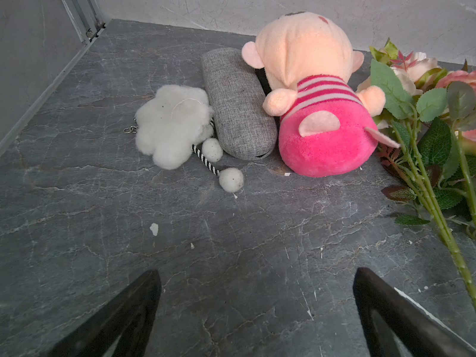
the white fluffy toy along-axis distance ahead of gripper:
0.118 m
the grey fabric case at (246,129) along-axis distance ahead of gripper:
0.125 m
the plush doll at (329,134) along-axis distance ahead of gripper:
0.091 m
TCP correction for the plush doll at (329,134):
0.057 m to the right, 0.041 m up
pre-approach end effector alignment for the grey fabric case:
0.010 m to the left, 0.035 m up
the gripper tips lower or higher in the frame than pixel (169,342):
higher
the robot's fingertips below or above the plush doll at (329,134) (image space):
below
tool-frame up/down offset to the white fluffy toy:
0.042 m up
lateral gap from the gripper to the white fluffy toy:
0.074 m to the left
